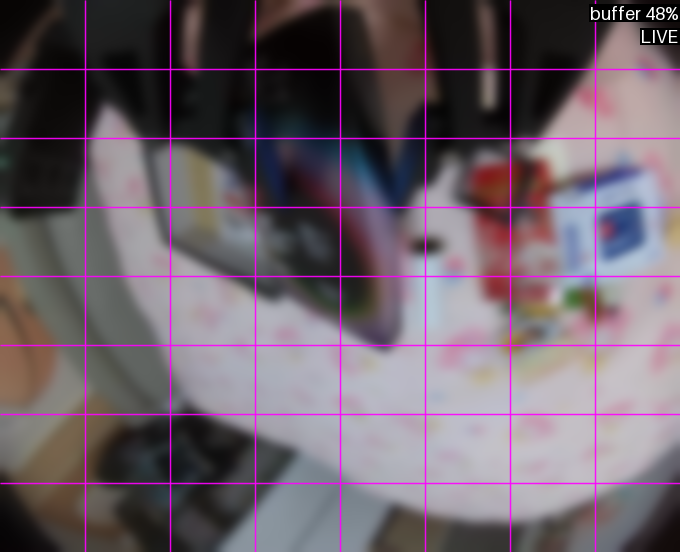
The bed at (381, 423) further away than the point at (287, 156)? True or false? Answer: true
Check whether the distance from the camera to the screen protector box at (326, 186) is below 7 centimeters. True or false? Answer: false
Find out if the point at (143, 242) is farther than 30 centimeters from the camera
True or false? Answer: true
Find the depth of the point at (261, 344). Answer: 58.5 centimeters
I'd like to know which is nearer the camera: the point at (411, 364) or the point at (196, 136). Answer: the point at (196, 136)
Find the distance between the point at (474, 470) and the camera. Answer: 42.9 centimeters
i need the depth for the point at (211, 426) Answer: 160.8 centimeters
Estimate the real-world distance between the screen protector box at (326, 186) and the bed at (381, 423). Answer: 54.2 centimeters
